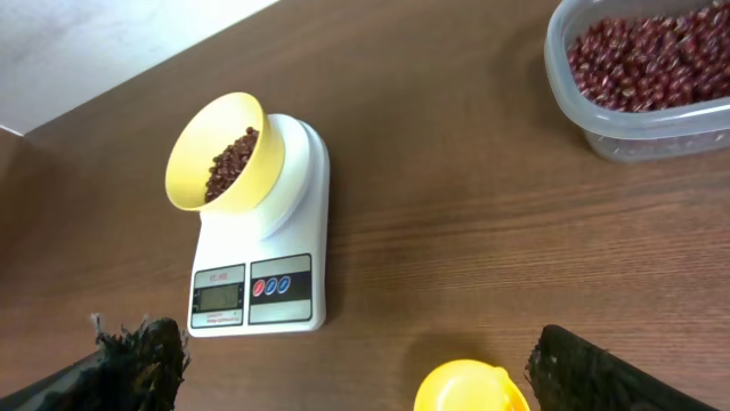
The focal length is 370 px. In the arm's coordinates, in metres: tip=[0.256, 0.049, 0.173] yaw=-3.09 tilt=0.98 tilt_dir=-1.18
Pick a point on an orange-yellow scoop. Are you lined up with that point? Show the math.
Orange-yellow scoop: at (468, 386)
Where the gripper would land if it went straight down: (476, 371)
Gap right in the image ≈ -0.007 m
Gap up in the image ≈ -0.009 m
Image right, in the arm's axes = (cos(yaw), sin(yaw)) = (cos(-3.09), sin(-3.09)) = (-0.999, -0.052)
Image up, in the arm's axes = (-sin(yaw), cos(yaw)) = (0.052, -0.999)
Move = gap right * image right + gap up * image up = -0.007 * (-0.999, -0.052) + (-0.009) * (0.052, -0.999) = (0.007, 0.009) m
Goal = tip + move = (0.256, 0.049) + (0.007, 0.009) = (0.263, 0.058) m
Distance to move = sqrt(0.007^2 + 0.009^2) = 0.011 m
Lined up (within 0.02 m)? 0.011 < 0.02, so yes
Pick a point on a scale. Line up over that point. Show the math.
Scale: at (257, 281)
Where the gripper would land if it went straight down: (476, 371)
Gap right in the image ≈ -0.186 m
Gap up in the image ≈ 0.078 m
Image right, in the arm's axes = (cos(yaw), sin(yaw)) = (cos(-3.09), sin(-3.09)) = (-0.999, -0.052)
Image up, in the arm's axes = (-sin(yaw), cos(yaw)) = (0.052, -0.999)
Move = gap right * image right + gap up * image up = -0.186 * (-0.999, -0.052) + 0.078 * (0.052, -0.999) = (0.190, -0.068) m
Goal = tip + move = (0.256, 0.049) + (0.190, -0.068) = (0.446, -0.019) m
Distance to move = sqrt(0.190^2 + (-0.068)^2) = 0.202 m
Lined up to begin with (within 0.02 m)? 0.202 >= 0.02, so no
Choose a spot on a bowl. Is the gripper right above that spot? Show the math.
Bowl: at (232, 113)
Where the gripper would land if it went straight down: (476, 371)
Gap right in the image ≈ -0.199 m
Gap up in the image ≈ 0.235 m
Image right, in the arm's axes = (cos(yaw), sin(yaw)) = (cos(-3.09), sin(-3.09)) = (-0.999, -0.052)
Image up, in the arm's axes = (-sin(yaw), cos(yaw)) = (0.052, -0.999)
Move = gap right * image right + gap up * image up = -0.199 * (-0.999, -0.052) + 0.235 * (0.052, -0.999) = (0.211, -0.224) m
Goal = tip + move = (0.256, 0.049) + (0.211, -0.224) = (0.467, -0.175) m
Distance to move = sqrt(0.211^2 + (-0.224)^2) = 0.308 m
Lined up (within 0.02 m)? 0.308 >= 0.02, so no
